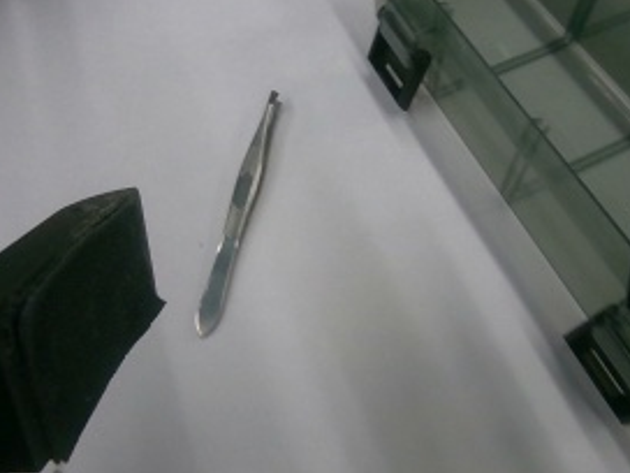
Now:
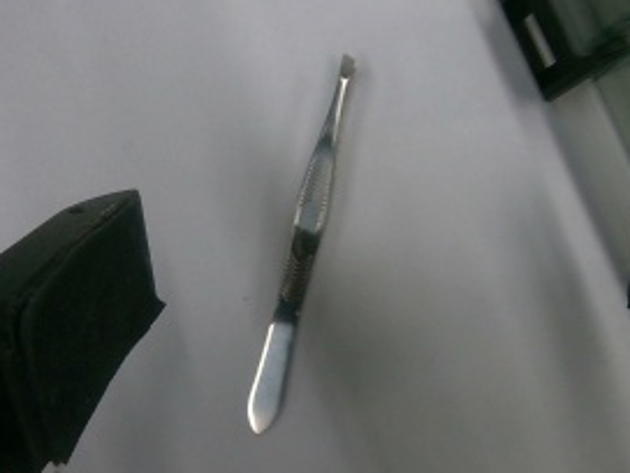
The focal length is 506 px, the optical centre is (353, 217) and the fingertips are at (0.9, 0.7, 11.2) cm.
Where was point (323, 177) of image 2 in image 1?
[256, 160]
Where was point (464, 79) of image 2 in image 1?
[352, 105]
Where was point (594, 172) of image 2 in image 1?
[444, 155]
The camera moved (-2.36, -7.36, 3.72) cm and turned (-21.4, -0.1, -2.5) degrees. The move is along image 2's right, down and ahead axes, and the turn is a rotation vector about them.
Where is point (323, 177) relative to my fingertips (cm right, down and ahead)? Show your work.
Match in image 1: (256, 160)
Lens distortion: small
Corrected for the turn = (256, 160) rotated by (21.4, 0.1, 2.5) degrees = (252, -55)
Shift in y = -55 - 177 = -232 px
Pixels from centre = -55 - 217 = -272 px
Depth = (focal length · move down - pixels from centre · move ahead) / shift = (506 · (-7.36) - (-272) · 3.72) / (-232) = (-3724.16 - (-1011.84)) / (-232) = -2712.32 / (-232) = 11.7 cm
Right of the camera = (x - centre x) · depth / focal length = (323 - 353) · 11.7 / 506 = -0.7 cm
Down from the camera = (y - centre y) · depth / focal length = (177 - 217) · 11.7 / 506 = -0.9 cm
Offset = (right, down, depth) - fingertips = (-0.7, -0.9, 11.7) - (0.9, 0.7, 11.2) = (-1.6, -1.6, 0.5) cm
Between the fingers? maybe
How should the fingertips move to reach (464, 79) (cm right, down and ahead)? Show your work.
Match in image 1: (352, 105)
Lens distortion: small
Corrected for the turn = (352, 105) rotated by (21.4, 0.1, 2.5) degrees = (363, -123)
Shift in y = -123 - 79 = -202 px
Pixels from centre = -123 - 217 = -340 px
Depth = (focal length · move down - pixels from centre · move ahead) / shift = (506 · (-7.36) - (-340) · 3.72) / (-202) = (-3724.16 - (-1264.8)) / (-202) = -2459.36 / (-202) = 12.2 cm
Right of the camera = (x - centre x) · depth / focal length = (464 - 353) · 12.2 / 506 = 2.7 cm
Down from the camera = (y - centre y) · depth / focal length = (79 - 217) · 12.2 / 506 = -3.3 cm
Offset = (right, down, depth) - fingertips = (2.7, -3.3, 12.2) - (0.9, 0.7, 11.2) = (1.8, -4.0, 1.0) cm
Between the fingers? no
